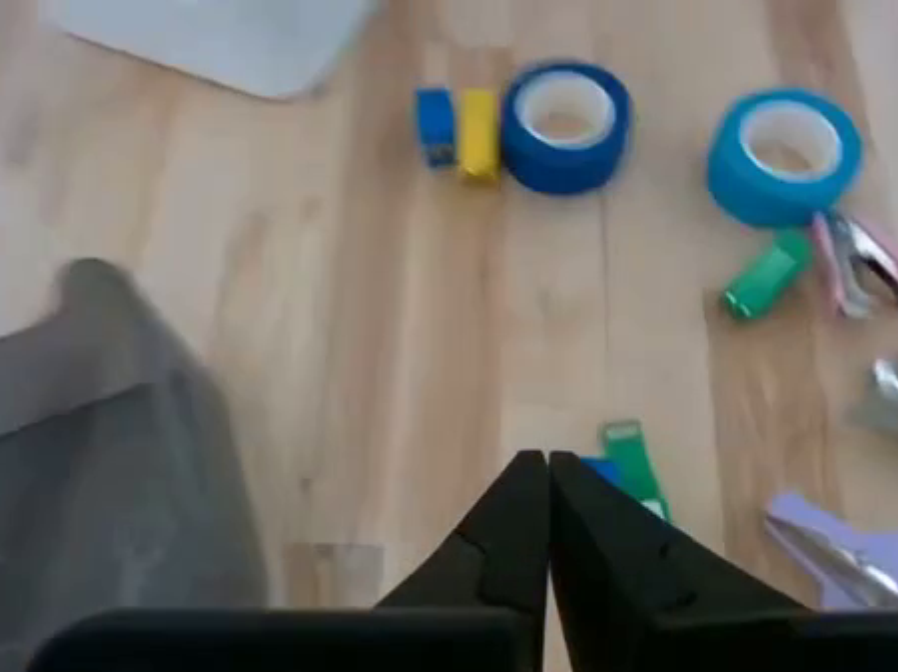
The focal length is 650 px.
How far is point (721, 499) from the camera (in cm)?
25.3
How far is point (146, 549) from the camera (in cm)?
25.5
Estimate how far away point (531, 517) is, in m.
0.079
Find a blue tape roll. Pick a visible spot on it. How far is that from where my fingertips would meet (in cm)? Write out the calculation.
Where the fingertips would meet: at (549, 478), depth ≈ 11.0 cm
Blue tape roll: at (771, 192), depth ≈ 27.7 cm
Ahead = object depth - fingertip depth = 27.7 - 11.0 = 16.7 cm
Right of the fingertips ≈ 11.1 cm
Down from the fingertips ≈ -9.4 cm
Distance = √(ahead² + right² + down²) = √(16.7² + 11.1² + (-9.4)²) = 22.1 cm
